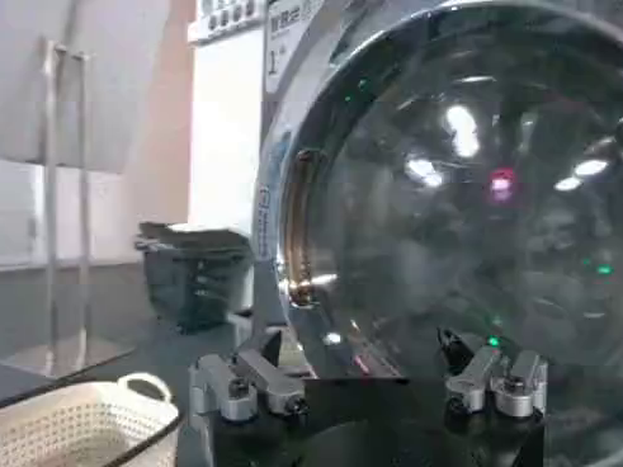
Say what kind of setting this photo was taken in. It was taken indoors, in a room with a grey floor and pale walls.
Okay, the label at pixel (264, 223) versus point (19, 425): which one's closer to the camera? the label at pixel (264, 223)
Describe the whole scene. A front-loading washing machine with a shiny round door fills much of the view, with lights reflected in its glass. A dark bin, a metal stand and a cream basket are off to the left. Two grey and black gripper fingers show at the bottom edge.
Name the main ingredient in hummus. Chickpeas
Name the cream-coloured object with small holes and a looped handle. It is a plastic laundry basket.
